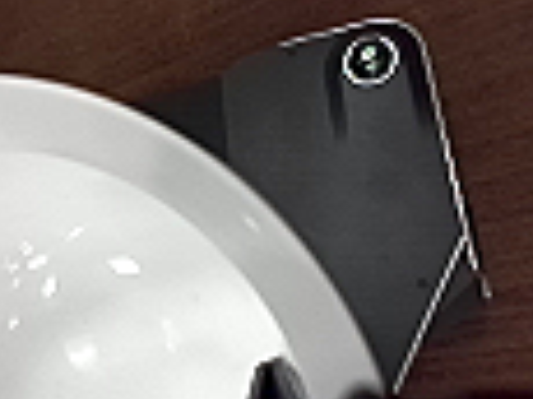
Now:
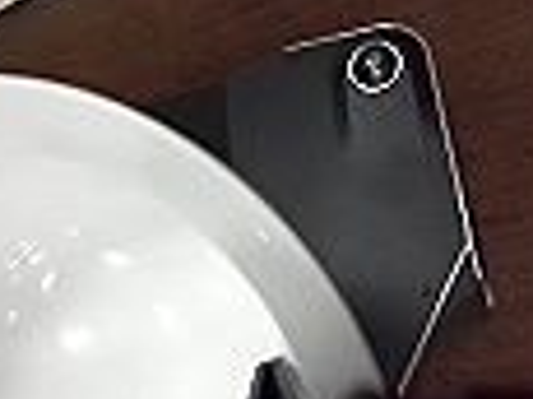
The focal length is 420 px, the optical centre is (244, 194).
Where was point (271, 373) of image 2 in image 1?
on the gripper
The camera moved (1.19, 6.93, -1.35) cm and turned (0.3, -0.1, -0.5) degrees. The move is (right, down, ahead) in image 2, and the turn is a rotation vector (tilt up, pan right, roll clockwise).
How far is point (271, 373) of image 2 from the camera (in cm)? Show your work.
In image 1: it moves with the camera, so can't triangulate
Depth ≈ 11.4 cm
